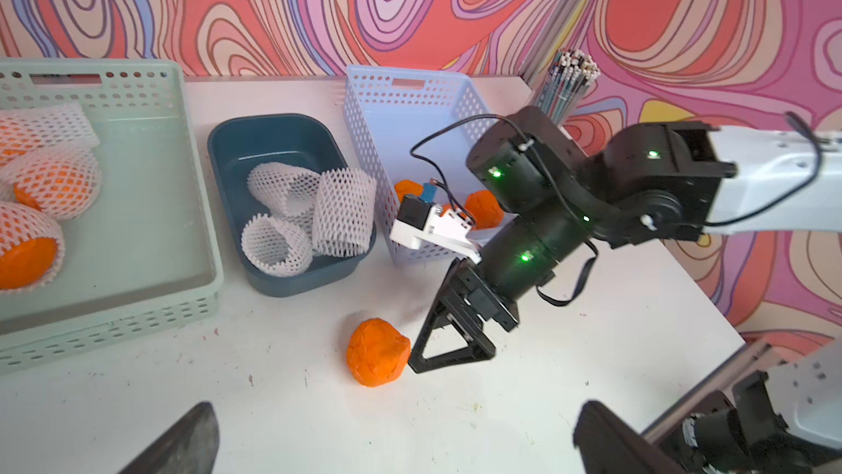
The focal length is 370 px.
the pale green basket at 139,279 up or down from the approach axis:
down
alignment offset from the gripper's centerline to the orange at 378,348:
left 2 centimetres, down 20 centimetres
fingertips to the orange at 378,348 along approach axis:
22 centimetres
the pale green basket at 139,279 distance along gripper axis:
27 centimetres
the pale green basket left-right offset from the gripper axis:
left 28 centimetres
